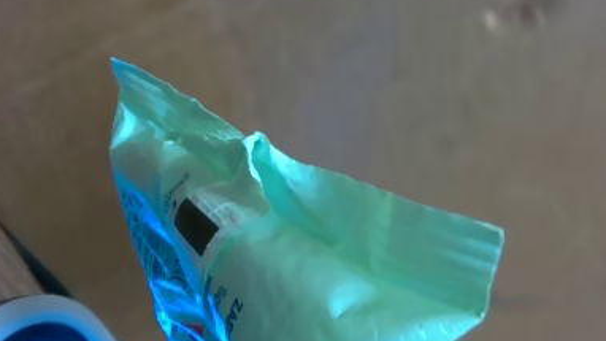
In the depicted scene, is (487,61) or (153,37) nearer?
(487,61)

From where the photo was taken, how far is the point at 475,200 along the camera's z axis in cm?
17.5

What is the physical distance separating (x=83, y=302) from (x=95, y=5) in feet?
0.461

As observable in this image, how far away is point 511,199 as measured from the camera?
17.2 centimetres

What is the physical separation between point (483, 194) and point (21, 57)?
0.586ft

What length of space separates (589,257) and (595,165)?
0.111 feet

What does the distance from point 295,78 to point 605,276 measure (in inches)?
4.88

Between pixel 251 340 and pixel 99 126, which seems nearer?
pixel 251 340

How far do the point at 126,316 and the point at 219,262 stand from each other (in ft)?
0.589

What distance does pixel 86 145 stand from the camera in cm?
20.6

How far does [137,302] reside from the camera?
23.5cm

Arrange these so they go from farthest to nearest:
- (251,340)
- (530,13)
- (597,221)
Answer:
(597,221) → (530,13) → (251,340)

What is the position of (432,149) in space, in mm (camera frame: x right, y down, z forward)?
(42, -7, 171)

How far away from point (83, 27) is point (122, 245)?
0.304 feet

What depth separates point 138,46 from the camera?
0.597 ft

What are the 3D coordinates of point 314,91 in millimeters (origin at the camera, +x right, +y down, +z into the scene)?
(4, -27, 173)

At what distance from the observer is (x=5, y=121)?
211mm

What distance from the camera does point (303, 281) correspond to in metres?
0.080

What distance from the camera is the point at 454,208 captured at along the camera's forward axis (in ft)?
0.585

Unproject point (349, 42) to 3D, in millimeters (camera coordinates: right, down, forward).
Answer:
(15, -41, 163)

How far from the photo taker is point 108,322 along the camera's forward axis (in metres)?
0.244

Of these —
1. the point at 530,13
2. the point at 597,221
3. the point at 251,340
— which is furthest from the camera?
the point at 597,221
